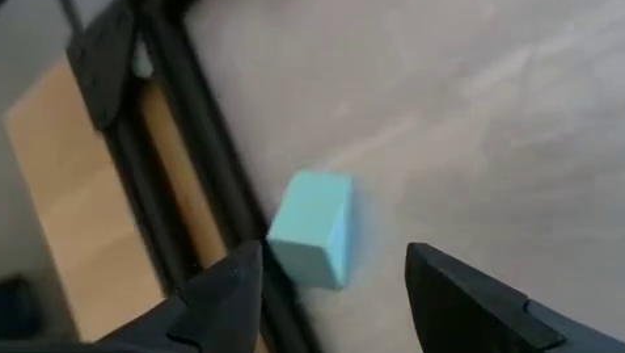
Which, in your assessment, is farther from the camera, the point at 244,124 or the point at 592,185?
the point at 244,124

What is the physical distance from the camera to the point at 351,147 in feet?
0.715

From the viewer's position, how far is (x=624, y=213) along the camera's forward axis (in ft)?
0.568

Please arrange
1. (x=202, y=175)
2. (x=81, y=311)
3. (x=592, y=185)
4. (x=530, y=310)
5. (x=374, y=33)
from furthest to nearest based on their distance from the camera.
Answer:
(x=81, y=311)
(x=202, y=175)
(x=374, y=33)
(x=592, y=185)
(x=530, y=310)

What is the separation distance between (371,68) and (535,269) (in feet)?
0.384

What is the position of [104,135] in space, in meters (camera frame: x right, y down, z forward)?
(-0.135, -0.026, 0.266)

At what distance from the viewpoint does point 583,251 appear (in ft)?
0.587

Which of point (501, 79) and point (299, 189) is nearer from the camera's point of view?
point (501, 79)

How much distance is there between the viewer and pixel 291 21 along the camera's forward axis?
8.96 inches

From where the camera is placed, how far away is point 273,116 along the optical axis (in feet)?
0.770

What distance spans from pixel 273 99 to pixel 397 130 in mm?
71

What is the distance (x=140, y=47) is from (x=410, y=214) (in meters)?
0.183

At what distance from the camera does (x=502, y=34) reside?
0.615 ft

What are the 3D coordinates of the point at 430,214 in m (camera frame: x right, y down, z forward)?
(0.055, 0.018, 0.204)

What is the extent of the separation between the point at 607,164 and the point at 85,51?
284 mm

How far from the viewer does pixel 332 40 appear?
0.219m

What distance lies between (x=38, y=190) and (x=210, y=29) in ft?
0.666

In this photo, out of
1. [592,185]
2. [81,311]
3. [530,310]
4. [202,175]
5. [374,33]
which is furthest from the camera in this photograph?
[81,311]

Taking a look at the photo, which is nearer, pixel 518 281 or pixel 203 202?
pixel 518 281

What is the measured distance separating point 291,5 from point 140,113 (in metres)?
0.117

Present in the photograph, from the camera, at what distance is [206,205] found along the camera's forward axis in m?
0.250

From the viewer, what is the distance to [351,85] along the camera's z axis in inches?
8.51

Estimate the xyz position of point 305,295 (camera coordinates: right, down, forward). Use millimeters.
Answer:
(-4, 66, 233)
